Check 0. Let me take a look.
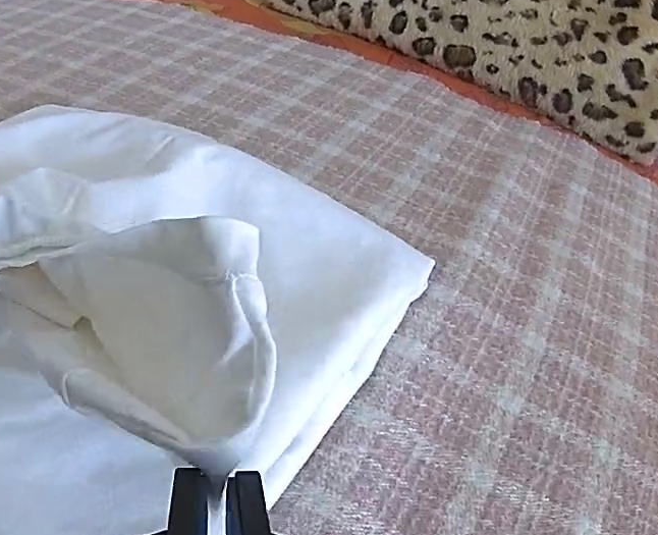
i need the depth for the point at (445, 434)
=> Roughly 22.9 centimeters
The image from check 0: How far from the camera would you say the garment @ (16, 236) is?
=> Roughly 17.2 centimeters
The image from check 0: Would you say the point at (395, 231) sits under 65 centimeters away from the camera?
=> Yes
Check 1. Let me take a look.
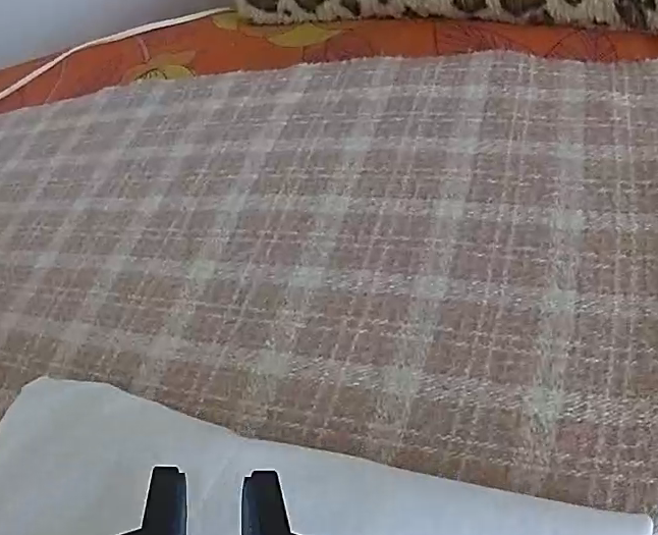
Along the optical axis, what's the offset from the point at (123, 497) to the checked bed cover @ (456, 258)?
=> Roughly 4.0 centimeters
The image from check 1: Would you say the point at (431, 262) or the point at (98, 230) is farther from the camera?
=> The point at (98, 230)
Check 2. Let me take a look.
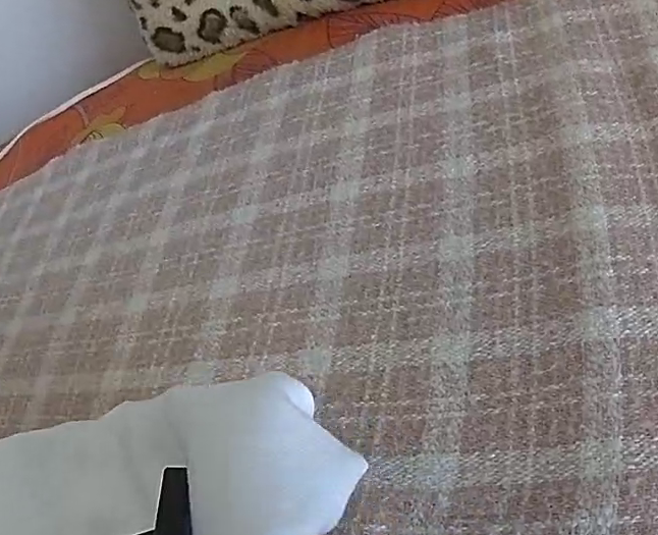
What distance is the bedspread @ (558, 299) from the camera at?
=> Roughly 18.4 centimeters
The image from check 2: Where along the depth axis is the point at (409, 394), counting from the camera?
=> Roughly 18.9 centimeters
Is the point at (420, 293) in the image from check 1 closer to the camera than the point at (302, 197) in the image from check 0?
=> Yes
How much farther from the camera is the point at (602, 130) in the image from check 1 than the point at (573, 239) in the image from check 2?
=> 6.3 centimeters
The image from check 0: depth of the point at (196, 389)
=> Roughly 13.9 centimeters
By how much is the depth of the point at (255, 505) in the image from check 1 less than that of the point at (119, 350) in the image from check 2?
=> 15.8 centimeters
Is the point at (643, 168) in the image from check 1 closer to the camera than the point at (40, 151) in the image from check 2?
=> Yes
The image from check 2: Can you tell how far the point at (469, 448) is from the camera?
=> Roughly 16.9 centimeters
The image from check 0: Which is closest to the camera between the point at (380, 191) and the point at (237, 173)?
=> The point at (237, 173)
